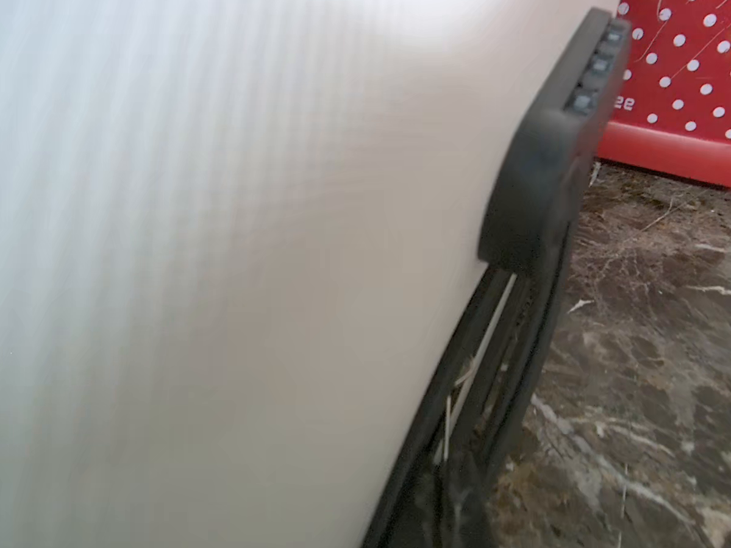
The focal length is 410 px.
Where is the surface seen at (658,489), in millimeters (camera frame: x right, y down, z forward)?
(131, 91, 170)

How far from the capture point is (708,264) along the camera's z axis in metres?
0.224

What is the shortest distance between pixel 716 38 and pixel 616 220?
115 millimetres

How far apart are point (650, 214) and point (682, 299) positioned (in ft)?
0.218

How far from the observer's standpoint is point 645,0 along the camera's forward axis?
207mm

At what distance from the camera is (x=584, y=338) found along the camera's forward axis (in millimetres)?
217

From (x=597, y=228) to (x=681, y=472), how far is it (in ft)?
0.472

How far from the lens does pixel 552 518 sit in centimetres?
17.5

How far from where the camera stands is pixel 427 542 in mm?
71

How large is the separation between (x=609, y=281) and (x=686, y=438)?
88 millimetres

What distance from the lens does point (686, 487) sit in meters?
0.167

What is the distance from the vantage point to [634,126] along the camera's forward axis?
25.1cm

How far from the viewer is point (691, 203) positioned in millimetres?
253

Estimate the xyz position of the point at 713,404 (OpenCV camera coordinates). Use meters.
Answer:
(0.173, 0.062, 0.182)

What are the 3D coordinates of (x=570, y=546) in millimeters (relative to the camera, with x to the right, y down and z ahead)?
(87, 107, 168)

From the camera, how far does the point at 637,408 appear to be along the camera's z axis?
0.190m
